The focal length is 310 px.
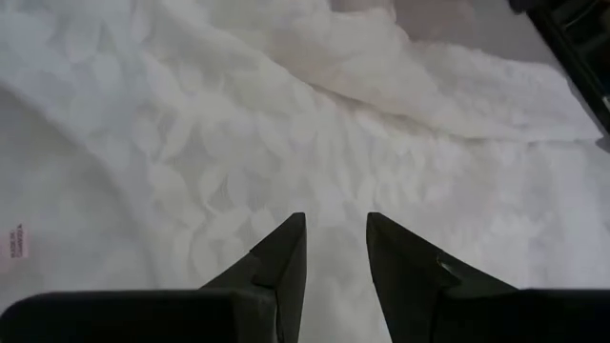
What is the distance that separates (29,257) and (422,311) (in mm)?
124

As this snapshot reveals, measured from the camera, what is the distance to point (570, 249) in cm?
28.8

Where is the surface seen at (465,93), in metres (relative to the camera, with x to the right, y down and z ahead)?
(0.156, -0.080, 0.304)

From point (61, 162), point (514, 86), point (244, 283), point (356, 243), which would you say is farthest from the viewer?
point (514, 86)

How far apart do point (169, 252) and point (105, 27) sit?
0.118 metres

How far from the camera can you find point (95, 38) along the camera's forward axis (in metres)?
0.149

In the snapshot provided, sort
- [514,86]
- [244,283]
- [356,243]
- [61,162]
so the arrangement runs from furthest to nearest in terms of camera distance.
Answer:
[514,86]
[356,243]
[61,162]
[244,283]

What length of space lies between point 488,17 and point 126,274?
54.0cm

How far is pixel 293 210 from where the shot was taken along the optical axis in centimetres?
16.2

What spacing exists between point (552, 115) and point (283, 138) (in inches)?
15.06

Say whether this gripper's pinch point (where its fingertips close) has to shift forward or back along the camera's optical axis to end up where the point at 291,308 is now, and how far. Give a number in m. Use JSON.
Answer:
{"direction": "back", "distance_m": 0.036}

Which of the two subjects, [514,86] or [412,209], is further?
[514,86]

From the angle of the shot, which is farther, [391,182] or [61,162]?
[391,182]

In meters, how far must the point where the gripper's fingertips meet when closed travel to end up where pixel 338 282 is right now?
0.058

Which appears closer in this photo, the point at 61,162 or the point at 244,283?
the point at 244,283

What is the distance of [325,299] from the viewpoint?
147 millimetres

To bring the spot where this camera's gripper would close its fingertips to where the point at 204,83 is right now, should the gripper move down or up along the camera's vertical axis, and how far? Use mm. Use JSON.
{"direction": "up", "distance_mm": 69}

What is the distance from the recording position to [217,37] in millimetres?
177

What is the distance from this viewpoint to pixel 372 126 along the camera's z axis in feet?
0.748

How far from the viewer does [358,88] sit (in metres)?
0.234

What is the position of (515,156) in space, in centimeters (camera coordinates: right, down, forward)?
(21.0, -1.8, 31.0)

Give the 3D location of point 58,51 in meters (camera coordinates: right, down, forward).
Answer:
(-0.114, -0.056, 0.139)

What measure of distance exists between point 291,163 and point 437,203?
0.118m

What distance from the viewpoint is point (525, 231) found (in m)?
0.263

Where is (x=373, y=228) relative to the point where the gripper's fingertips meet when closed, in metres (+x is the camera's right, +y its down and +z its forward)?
(0.010, -0.003, -0.015)

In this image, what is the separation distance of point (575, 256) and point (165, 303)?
0.372 metres

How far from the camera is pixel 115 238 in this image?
0.117 metres
